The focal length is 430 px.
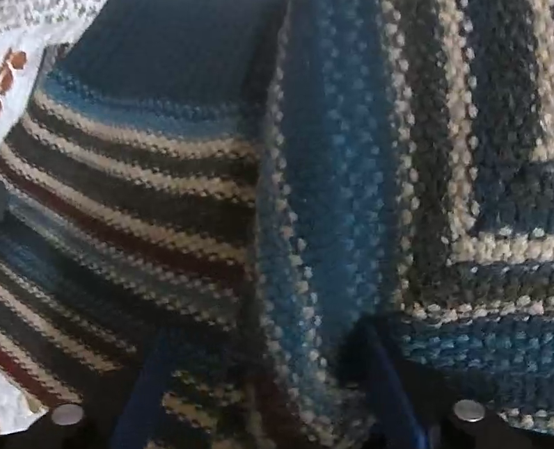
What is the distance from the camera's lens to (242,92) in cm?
18.1

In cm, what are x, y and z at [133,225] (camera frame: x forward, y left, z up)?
(18.9, 6.6, -0.1)

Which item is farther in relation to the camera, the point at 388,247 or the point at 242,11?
the point at 242,11

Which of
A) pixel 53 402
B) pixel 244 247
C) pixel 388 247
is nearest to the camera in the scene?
pixel 388 247

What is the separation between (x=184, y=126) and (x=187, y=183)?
0.099 ft

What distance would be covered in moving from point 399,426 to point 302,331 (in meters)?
0.041

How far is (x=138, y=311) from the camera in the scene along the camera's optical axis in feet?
0.587

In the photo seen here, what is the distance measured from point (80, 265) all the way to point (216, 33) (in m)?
0.138

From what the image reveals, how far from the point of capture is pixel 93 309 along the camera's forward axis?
192 millimetres

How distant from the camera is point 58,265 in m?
0.208

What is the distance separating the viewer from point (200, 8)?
8.49 inches

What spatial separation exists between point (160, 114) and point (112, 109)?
0.040 metres

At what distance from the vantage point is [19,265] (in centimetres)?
21.9

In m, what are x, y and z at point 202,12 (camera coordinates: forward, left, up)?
(0.214, 0.041, 0.118)

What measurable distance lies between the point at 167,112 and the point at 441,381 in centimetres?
16.9

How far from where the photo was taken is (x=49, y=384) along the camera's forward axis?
192 mm

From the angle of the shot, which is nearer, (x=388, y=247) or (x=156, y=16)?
(x=388, y=247)

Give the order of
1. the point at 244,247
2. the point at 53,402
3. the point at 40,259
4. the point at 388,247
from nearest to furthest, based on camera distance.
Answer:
1. the point at 388,247
2. the point at 244,247
3. the point at 53,402
4. the point at 40,259

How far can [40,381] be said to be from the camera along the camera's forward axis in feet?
0.639

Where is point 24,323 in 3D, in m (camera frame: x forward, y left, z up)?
(0.209, 0.144, -0.057)

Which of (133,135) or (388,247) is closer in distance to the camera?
(388,247)

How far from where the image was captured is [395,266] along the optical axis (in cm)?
11.2

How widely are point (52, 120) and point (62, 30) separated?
0.152 m
